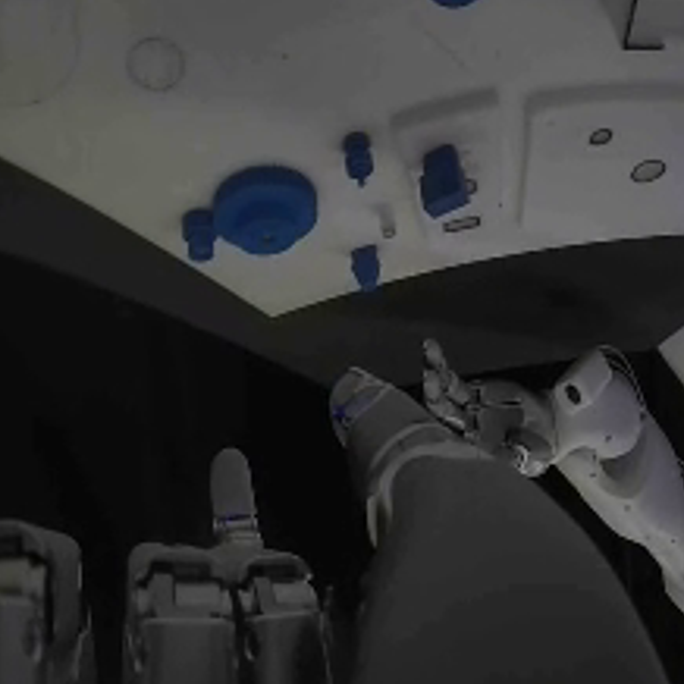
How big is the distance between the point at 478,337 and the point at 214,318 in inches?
13.35

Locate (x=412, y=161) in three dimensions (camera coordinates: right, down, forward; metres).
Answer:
(0.037, -0.079, 0.224)

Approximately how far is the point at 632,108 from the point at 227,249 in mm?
251

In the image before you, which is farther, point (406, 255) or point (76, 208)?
point (406, 255)

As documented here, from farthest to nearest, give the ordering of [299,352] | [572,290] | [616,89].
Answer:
[299,352], [572,290], [616,89]

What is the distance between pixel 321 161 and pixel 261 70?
0.064 m

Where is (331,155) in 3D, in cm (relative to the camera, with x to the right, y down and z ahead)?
(-0.6, -8.1, 22.6)

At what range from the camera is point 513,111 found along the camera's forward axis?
20.0 centimetres

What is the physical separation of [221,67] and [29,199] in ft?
0.402

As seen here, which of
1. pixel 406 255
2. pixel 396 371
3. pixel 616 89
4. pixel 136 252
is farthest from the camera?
pixel 396 371

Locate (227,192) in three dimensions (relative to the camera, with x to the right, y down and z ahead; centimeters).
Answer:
(-6.1, -6.7, 22.6)

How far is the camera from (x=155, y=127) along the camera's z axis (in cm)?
18.3

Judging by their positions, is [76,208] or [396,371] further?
[396,371]

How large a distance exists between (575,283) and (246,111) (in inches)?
13.67

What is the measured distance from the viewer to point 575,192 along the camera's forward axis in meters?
0.251

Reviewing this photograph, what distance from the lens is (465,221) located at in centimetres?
28.0

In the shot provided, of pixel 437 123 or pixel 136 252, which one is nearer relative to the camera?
pixel 437 123

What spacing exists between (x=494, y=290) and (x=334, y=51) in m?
0.291

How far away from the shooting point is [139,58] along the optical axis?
5.90 inches

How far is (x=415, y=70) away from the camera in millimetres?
180

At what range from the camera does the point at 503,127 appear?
20.9cm

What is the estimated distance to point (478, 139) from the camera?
8.32 inches

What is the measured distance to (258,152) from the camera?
0.216 meters
